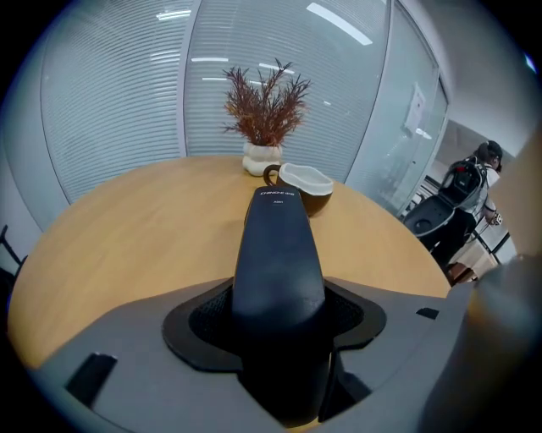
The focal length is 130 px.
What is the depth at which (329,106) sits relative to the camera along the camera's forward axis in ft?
1.681

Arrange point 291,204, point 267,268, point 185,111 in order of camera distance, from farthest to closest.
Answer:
point 185,111 → point 291,204 → point 267,268

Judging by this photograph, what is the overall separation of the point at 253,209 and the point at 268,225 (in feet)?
0.072

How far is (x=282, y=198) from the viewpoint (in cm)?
12.1

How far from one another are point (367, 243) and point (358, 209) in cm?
12.5

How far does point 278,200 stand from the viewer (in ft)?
0.394

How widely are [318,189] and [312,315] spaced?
0.530 ft

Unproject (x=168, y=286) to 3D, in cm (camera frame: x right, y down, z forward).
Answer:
(-10.1, 6.9, 9.5)

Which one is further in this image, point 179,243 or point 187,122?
point 187,122

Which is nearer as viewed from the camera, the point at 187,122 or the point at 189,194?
the point at 189,194

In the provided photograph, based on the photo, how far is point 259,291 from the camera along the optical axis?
0.243 feet

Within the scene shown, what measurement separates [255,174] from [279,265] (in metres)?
0.275

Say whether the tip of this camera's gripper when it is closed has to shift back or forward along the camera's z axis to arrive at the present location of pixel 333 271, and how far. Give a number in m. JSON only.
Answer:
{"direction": "forward", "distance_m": 0.028}

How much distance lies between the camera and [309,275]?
3.17 inches

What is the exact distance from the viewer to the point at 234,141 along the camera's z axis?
527mm

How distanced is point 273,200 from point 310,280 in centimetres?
7.6

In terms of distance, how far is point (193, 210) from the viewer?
7.37 inches

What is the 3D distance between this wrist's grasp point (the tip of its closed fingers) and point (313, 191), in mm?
124

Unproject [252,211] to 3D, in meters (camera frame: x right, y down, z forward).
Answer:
(-0.018, -0.005, 0.113)

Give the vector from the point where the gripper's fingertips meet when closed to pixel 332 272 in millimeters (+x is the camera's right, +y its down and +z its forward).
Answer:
(63, 14, 27)

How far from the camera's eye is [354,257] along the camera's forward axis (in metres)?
0.159

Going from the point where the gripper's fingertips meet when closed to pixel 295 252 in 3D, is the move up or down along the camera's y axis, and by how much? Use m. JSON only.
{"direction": "up", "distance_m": 0.027}

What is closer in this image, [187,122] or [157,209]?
[157,209]

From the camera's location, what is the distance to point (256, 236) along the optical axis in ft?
0.324

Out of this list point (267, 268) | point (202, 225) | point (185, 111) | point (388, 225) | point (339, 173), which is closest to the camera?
point (267, 268)

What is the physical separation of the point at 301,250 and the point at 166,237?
16.6cm

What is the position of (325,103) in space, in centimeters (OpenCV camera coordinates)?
(26.9, -57.7, 50.0)
